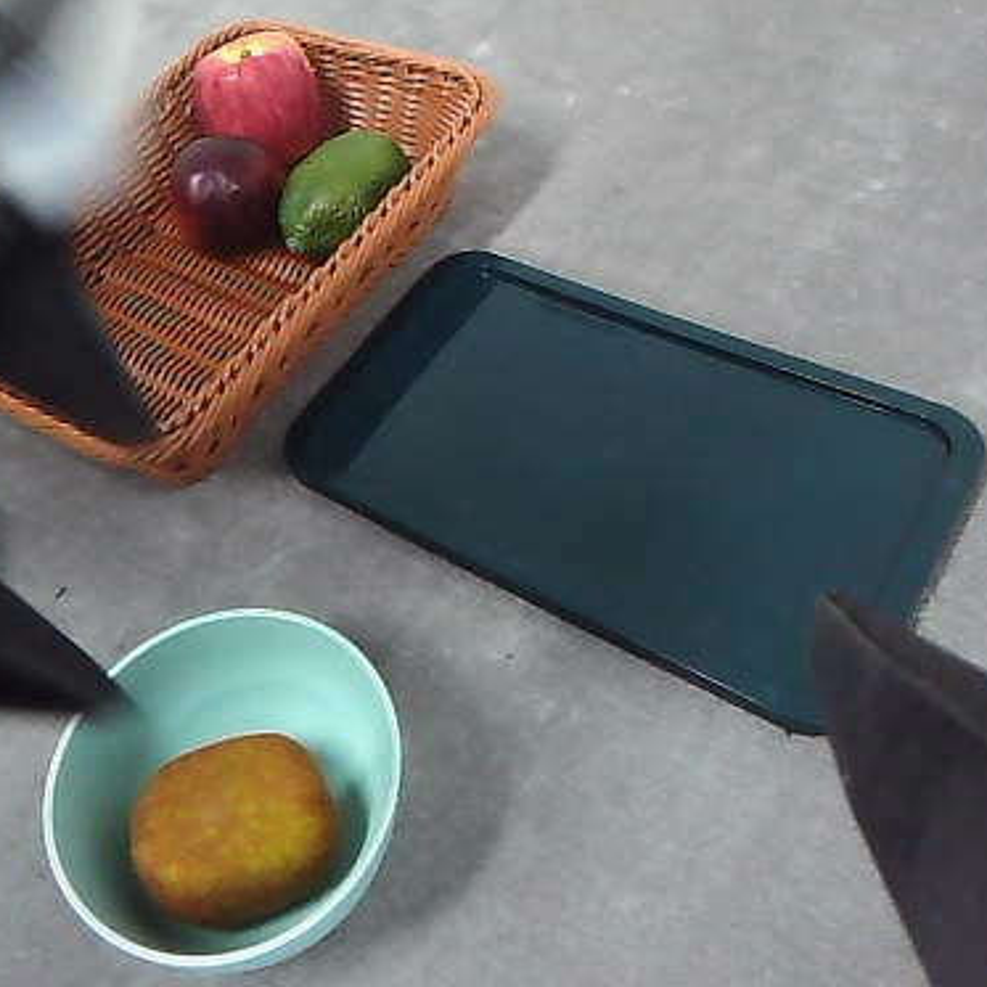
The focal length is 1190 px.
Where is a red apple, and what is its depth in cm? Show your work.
Pixel: (252, 85)
Endpoints: (197, 110), (317, 90)
Size in the image = √((317 − 197)² + (110 − 90)²) = 122 px
Actual size ≈ 6.6 cm
Distance from the camera = focal length × actual size ÷ size in the image = 1190 × 6.6 ÷ 122 = 64.4 cm
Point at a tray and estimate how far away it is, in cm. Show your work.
Pixel: (657, 477)
Endpoints: (380, 328), (921, 594)
Size in the image = √((921 − 380)² + (594 − 328)²) = 603 px
Actual size ≈ 26.6 cm
Distance from the camera = focal length × actual size ÷ size in the image = 1190 × 26.6 ÷ 603 = 52.5 cm
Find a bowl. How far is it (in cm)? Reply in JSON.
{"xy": [239, 670], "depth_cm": 44.9}
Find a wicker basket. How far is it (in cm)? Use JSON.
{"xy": [210, 332], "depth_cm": 60.4}
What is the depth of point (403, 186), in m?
0.573
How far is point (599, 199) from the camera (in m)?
0.638
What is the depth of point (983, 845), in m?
0.093
